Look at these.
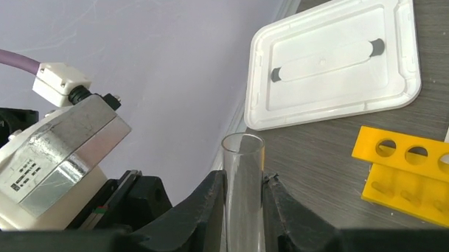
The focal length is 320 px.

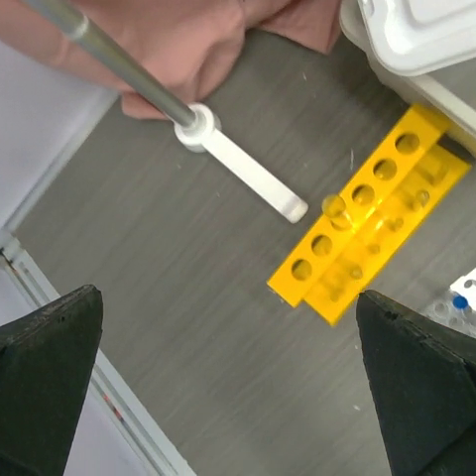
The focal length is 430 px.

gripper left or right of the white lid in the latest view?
Left

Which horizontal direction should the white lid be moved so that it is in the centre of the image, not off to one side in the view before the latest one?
Left

